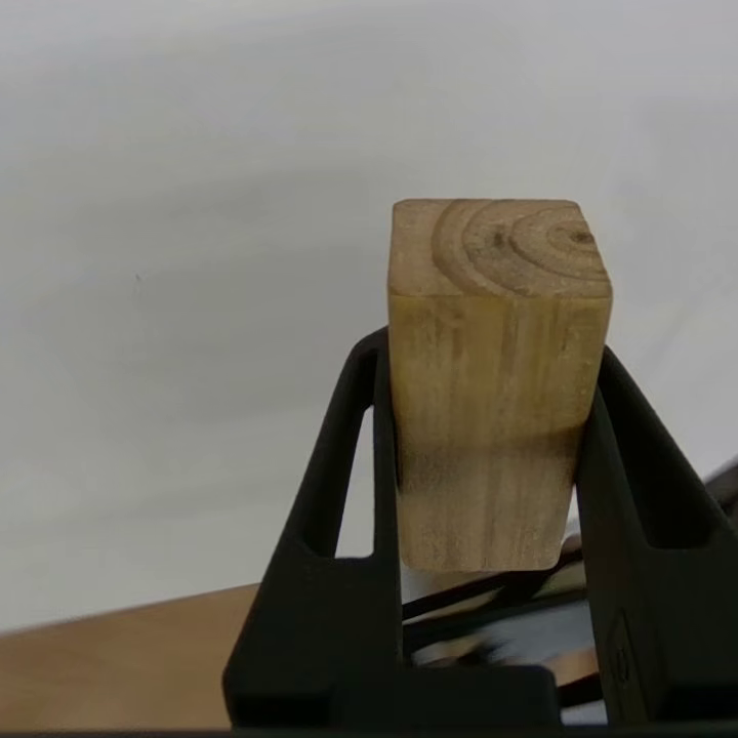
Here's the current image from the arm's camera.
- Any idea how wide the wooden block at (501, 293) is, in m? Digits only.
= 0.029
- Roughly how long would you say the wooden block at (501, 293) is, in m? Digits only.
= 0.063
